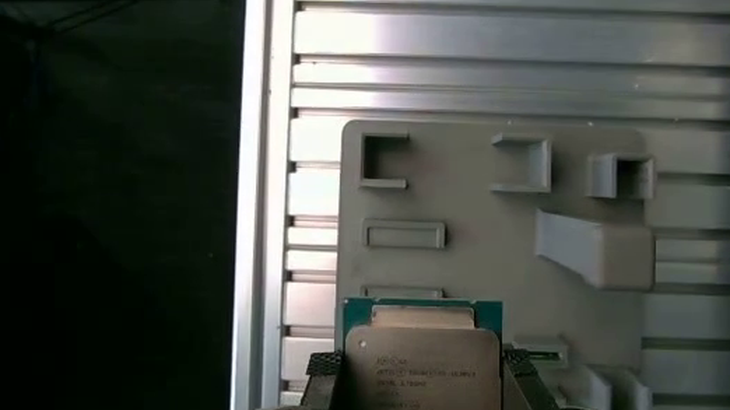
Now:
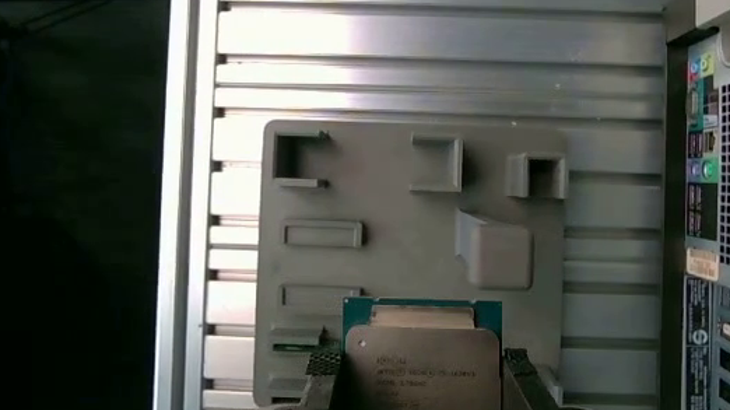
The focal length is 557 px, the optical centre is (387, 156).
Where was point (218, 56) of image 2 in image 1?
[294, 56]
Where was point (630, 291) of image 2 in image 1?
[709, 292]
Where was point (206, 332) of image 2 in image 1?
[283, 333]
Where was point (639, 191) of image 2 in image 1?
[719, 191]
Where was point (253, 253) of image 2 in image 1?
[330, 254]
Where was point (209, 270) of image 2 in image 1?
[285, 271]
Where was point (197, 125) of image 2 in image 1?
[272, 125]
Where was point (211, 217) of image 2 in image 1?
[288, 218]
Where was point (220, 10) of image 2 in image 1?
[296, 10]
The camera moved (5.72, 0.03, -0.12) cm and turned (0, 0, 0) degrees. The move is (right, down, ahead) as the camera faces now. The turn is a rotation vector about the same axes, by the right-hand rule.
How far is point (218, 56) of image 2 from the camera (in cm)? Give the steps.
Same point in image 1: (294, 56)
Lens distortion: small
With the camera's turn undone = (294, 56) rotated by (0, 0, 0) degrees = (294, 56)
Parallax in x = 294 - 218 = 76 px
Pixels from centre = 294 - 387 = -93 px
Depth = (focal length * move right - pixels from centre * move ahead) / parallax = (557 * 5.72 - (-93) * (-0.12)) / 76 = (3186.04 - 11.16) / 76 = 3174.88 / 76 = 41.8 cm
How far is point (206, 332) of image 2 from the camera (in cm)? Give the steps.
Same point in image 1: (283, 333)
Lens distortion: small
With the camera's turn undone = (283, 333) rotated by (0, 0, 0) degrees = (283, 333)
Parallax in x = 283 - 206 = 77 px
Pixels from centre = 283 - 387 = -104 px
Depth = (focal length * move right - pixels from centre * move ahead) / parallax = (557 * 5.72 - (-104) * (-0.12)) / 77 = (3186.04 - 12.48) / 77 = 3173.56 / 77 = 41.2 cm
